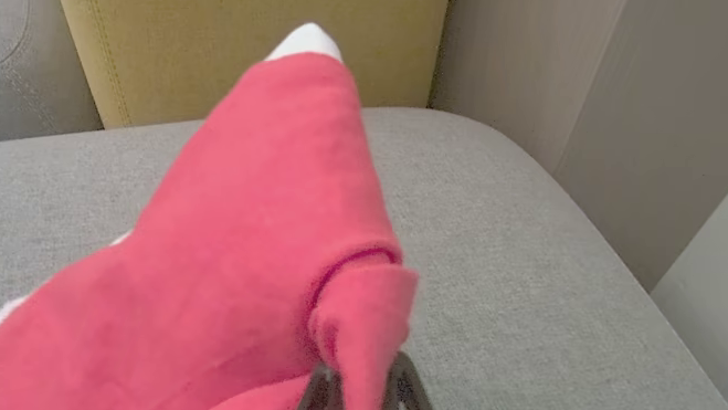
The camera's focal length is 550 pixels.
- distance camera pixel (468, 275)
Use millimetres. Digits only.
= 281
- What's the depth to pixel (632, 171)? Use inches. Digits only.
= 18.8
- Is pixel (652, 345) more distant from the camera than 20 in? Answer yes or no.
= No.
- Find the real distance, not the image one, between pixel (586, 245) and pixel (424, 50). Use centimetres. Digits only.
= 26.9
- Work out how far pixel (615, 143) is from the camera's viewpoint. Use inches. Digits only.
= 17.5
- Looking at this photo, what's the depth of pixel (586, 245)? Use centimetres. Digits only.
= 32.5
